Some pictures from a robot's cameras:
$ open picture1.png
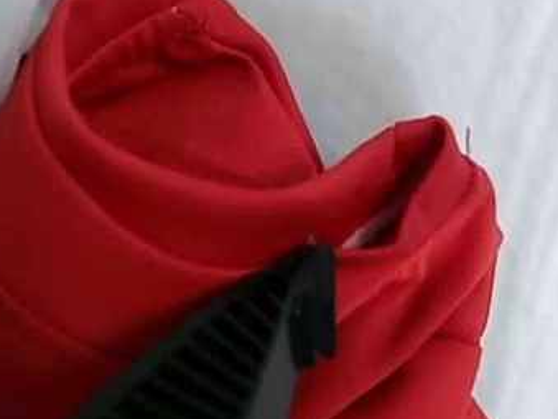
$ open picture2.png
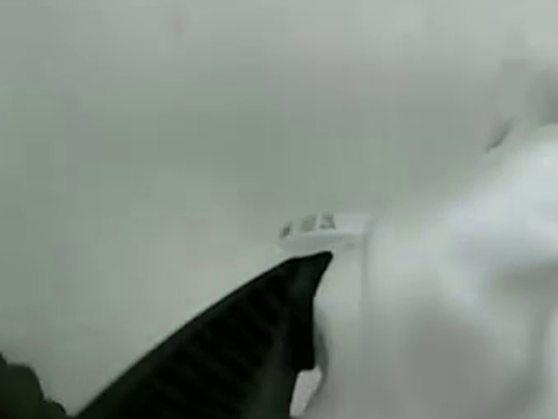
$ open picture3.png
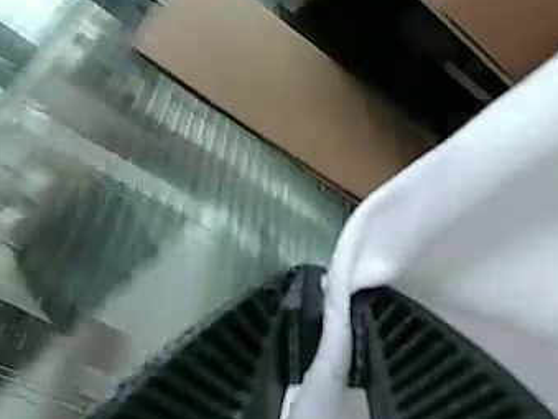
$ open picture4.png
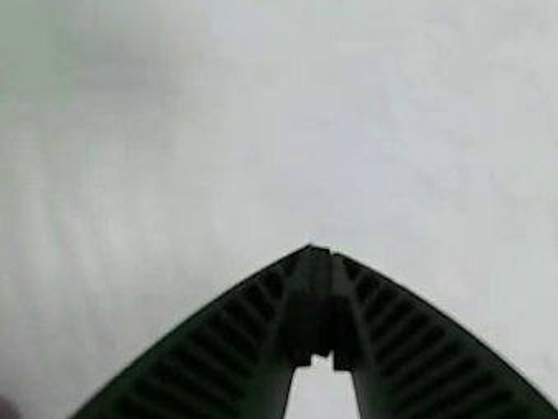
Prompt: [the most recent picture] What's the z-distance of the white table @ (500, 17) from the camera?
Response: ~154 mm.

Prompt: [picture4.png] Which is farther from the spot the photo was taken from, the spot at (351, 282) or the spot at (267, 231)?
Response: The spot at (267, 231).

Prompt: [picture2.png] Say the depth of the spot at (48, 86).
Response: ~369 mm.

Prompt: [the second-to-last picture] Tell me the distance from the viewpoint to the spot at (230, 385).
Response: ~102 mm.

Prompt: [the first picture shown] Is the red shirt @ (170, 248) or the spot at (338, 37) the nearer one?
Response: The red shirt @ (170, 248).

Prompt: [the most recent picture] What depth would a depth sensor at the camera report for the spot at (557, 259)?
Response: ~173 mm.

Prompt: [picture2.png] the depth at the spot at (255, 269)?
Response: ~323 mm.

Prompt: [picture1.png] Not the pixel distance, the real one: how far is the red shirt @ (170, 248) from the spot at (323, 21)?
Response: ~86 mm.

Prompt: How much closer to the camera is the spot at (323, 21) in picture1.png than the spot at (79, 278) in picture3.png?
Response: 1707 mm.

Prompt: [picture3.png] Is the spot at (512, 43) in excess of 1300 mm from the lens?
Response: Yep.

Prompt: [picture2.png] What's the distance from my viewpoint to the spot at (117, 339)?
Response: ~342 mm.

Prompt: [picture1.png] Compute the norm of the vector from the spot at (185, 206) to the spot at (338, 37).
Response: ~83 mm.

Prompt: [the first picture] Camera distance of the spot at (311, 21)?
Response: ~181 mm.

